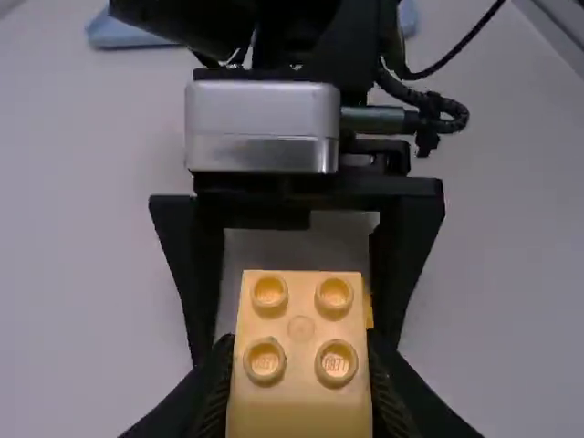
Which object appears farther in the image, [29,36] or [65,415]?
[29,36]

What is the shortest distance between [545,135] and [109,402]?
1.135 ft

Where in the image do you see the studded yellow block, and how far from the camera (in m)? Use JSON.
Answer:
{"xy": [302, 328], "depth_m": 0.086}

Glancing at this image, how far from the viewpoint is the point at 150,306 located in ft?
0.658

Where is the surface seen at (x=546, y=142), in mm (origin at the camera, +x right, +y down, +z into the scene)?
(193, -62, 276)

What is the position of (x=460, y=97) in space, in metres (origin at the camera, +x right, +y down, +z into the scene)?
(0.144, -0.113, 0.319)

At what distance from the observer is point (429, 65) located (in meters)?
0.356

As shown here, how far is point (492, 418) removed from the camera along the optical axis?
0.520ft

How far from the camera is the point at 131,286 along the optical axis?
0.685ft

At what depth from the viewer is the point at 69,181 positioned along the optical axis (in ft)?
0.883

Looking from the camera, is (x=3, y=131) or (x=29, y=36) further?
(x=29, y=36)

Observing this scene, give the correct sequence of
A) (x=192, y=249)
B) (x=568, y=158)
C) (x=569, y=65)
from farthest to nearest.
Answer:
1. (x=569, y=65)
2. (x=568, y=158)
3. (x=192, y=249)

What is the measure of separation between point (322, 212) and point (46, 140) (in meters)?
0.251

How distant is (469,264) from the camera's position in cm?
21.0

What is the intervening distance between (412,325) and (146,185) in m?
0.205

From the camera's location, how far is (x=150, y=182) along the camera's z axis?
0.264 metres

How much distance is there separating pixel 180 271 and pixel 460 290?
15.0cm

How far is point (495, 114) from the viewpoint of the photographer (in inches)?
11.86
